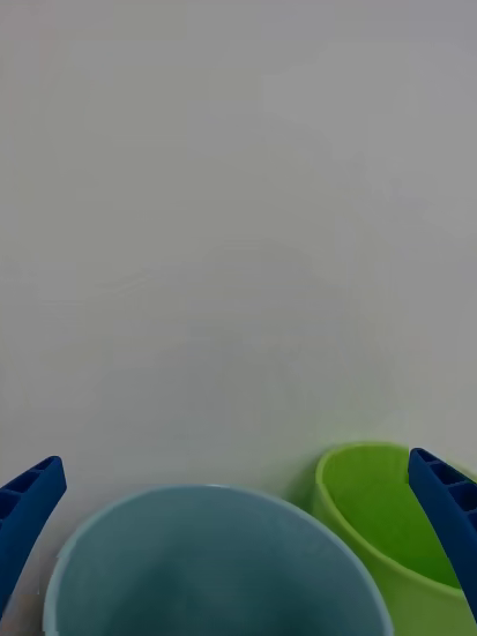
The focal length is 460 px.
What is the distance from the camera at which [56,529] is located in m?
0.271

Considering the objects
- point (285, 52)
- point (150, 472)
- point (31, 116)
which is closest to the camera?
point (31, 116)

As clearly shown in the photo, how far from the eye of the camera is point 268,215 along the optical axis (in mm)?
272

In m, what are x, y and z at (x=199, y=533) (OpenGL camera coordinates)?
(-0.026, -0.143, -0.294)

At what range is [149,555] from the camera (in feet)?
0.922

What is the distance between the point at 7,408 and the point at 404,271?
28.1 cm

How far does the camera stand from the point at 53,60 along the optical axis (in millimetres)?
200

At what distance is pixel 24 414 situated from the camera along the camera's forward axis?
0.238 meters

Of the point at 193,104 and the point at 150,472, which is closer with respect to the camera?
the point at 193,104

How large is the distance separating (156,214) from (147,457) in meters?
0.151

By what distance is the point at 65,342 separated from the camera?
23.6 cm

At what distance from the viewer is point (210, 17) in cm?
22.5

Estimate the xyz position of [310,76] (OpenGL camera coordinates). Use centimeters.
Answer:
(4.0, 13.5, -25.8)

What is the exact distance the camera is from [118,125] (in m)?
0.219

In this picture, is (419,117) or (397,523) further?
(397,523)

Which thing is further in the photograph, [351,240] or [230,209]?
[351,240]

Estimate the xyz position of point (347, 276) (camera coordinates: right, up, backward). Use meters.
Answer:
(0.075, 0.029, -0.317)

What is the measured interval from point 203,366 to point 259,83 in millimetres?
163

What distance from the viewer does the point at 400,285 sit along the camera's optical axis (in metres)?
0.346

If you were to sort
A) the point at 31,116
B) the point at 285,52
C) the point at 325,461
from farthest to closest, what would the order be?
the point at 325,461
the point at 285,52
the point at 31,116

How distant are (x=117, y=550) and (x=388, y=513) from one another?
250 millimetres

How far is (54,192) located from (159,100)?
68 millimetres

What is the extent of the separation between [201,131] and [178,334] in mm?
111
